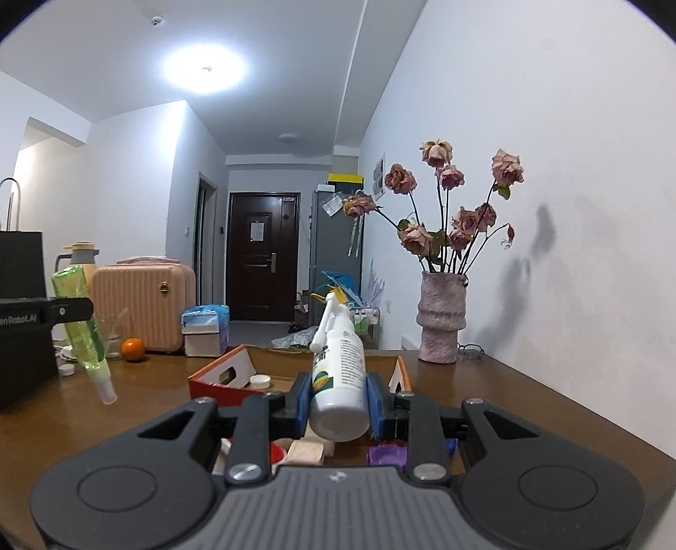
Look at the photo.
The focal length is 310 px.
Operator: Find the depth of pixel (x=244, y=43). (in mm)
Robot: About 1725 mm from the camera.
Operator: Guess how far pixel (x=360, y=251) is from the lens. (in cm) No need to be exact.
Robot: It's about 339 cm away.
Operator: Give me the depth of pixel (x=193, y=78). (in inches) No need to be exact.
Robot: Around 84 in.
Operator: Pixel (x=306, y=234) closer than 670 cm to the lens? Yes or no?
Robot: yes
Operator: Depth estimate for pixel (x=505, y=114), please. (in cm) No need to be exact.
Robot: 73 cm or so.
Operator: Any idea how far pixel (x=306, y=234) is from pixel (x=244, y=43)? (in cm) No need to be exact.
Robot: I'd say 342 cm.
